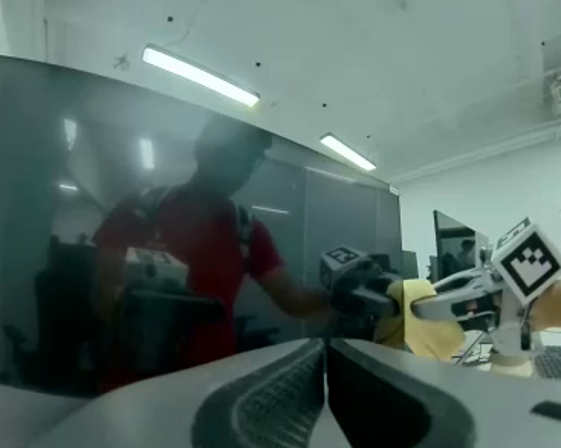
Tell me by how much pixel (x=497, y=129) is farther from the camera than the cloth at pixel (x=431, y=337). Answer in cm.
approx. 224.4 centimetres
Please give distance of the cloth at pixel (x=431, y=337) from pixel (x=170, y=153). Answer in cm.
approx. 36.9 centimetres
Give an estimate of the distance between pixel (x=471, y=181) and pixel (x=468, y=31). Answer in cm.
approx. 230.9 centimetres
Let me know the depth of pixel (x=468, y=31). Answer in cm.
approx. 152.5 centimetres
checking depth order, pixel (x=485, y=139) or pixel (x=170, y=153) nearer the camera?
pixel (x=170, y=153)
What's the distance from my viewpoint to pixel (x=165, y=112) (cm)?
approx. 17.7 centimetres
Which is at a greater distance from the camera, pixel (x=155, y=187) or pixel (x=471, y=181)?
pixel (x=471, y=181)
